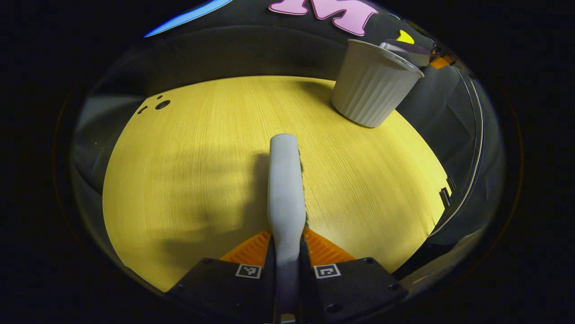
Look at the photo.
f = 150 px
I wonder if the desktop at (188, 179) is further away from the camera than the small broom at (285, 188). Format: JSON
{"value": true}
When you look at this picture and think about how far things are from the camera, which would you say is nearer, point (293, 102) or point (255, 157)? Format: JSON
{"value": "point (255, 157)"}
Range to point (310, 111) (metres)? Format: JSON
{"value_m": 0.334}
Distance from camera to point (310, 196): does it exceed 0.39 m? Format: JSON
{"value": false}
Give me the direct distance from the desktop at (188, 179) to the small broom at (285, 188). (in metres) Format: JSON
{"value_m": 0.159}
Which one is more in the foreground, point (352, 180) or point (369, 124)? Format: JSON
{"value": "point (352, 180)"}
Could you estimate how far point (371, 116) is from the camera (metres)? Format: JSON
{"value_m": 0.312}
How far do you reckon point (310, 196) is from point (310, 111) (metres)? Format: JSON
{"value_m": 0.242}
